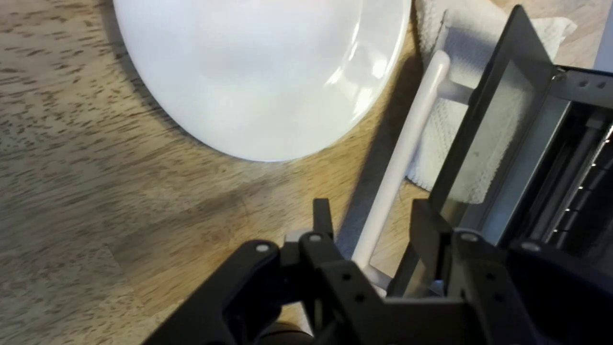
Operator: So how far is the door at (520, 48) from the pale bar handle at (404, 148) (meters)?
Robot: roughly 0.10 m
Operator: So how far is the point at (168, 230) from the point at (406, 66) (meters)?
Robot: roughly 0.20 m
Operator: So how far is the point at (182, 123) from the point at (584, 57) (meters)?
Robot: roughly 0.48 m
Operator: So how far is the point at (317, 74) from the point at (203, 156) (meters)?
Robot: roughly 0.08 m
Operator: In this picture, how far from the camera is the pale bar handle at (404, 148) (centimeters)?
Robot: Its depth is about 26 cm.
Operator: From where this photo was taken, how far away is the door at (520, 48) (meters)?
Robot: Roughly 0.24 m from the viewpoint.
